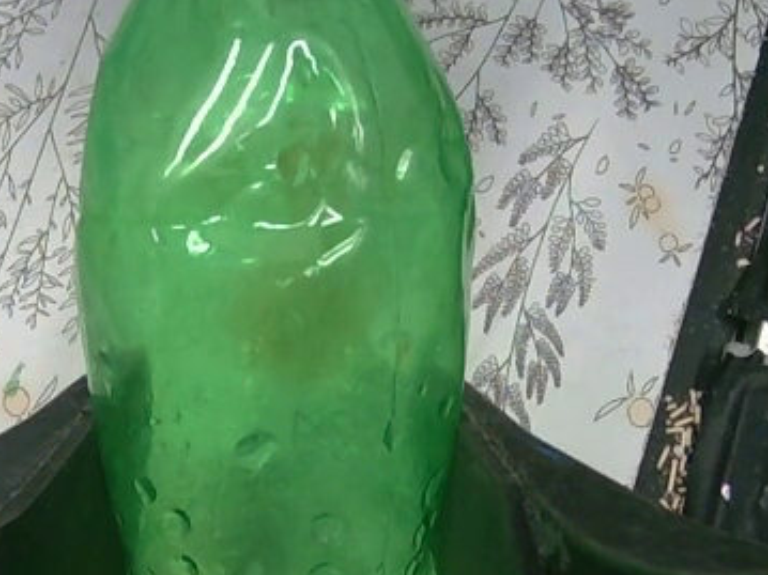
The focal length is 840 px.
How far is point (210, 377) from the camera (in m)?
0.099
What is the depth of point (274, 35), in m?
0.097
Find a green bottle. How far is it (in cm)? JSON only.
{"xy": [274, 238], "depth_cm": 9.6}
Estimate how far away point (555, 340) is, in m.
0.249
